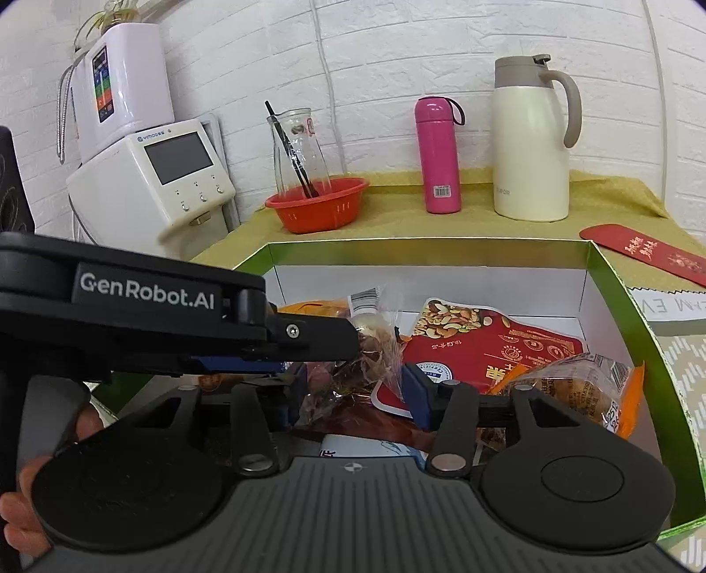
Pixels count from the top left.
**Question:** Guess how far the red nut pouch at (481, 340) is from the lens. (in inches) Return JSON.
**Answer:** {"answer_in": 7.7}

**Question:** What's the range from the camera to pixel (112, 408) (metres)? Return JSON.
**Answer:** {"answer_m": 0.141}

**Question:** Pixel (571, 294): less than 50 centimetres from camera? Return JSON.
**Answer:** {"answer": true}

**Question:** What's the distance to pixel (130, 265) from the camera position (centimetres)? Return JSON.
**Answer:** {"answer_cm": 6.1}

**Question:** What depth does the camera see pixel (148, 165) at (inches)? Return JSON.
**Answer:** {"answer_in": 20.5}

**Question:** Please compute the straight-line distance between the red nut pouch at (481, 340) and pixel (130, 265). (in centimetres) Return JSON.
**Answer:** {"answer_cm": 19.1}

